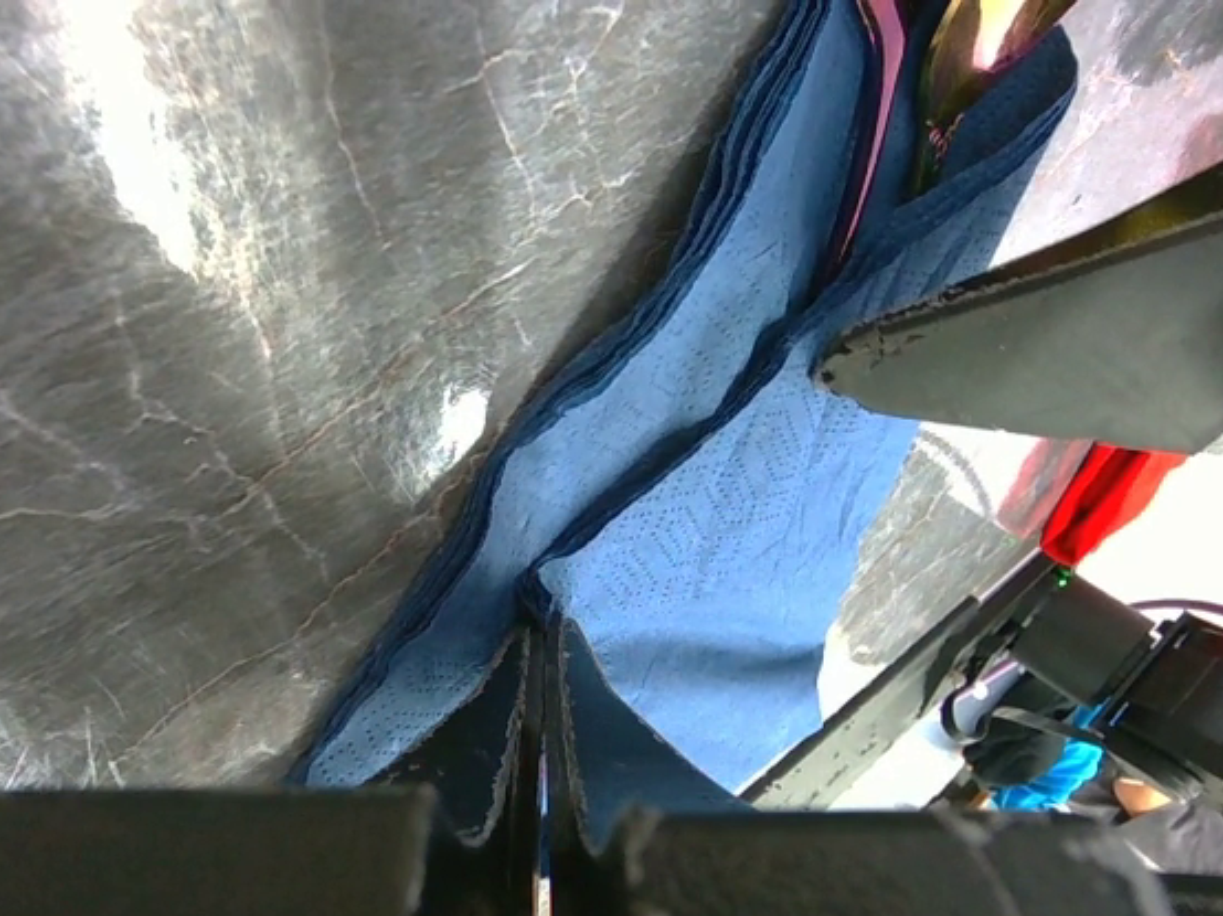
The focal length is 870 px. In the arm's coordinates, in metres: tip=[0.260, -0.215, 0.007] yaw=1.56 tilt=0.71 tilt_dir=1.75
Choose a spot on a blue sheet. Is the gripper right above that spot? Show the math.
Blue sheet: pixel (681, 497)
Spot straight below the gripper: (529, 627)
Error right in the image ≈ 0.026 m
Error up in the image ≈ 0.021 m
Image right, in the arm's axes = (cos(yaw), sin(yaw)) = (cos(1.56), sin(1.56)) = (0.011, 1.000)
Image up, in the arm's axes = (-sin(yaw), cos(yaw)) = (-1.000, 0.011)
Move = error right × image right + error up × image up = 0.026 × (0.011, 1.000) + 0.021 × (-1.000, 0.011) = (-0.021, 0.026) m
New position = tip + move = (0.260, -0.215) + (-0.021, 0.026) = (0.239, -0.189) m
Distance to move = √((-0.021)² + 0.026²) = 0.033 m
Lined up (within 0.02 m)? 0.033 ≥ 0.02, so no
